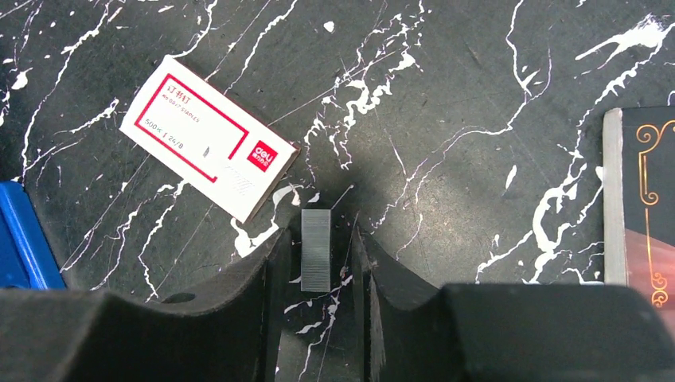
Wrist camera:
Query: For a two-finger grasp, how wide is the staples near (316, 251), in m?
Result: Something like 0.012 meters.
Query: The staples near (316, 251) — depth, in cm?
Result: It's about 15.4 centimeters away.
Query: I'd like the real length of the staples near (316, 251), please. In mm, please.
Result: Roughly 37 millimeters at its longest.
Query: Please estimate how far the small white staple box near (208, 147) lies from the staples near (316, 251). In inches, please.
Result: Around 2.5 inches, point to point.
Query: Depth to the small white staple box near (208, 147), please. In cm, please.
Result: Maybe 14.4 centimeters.
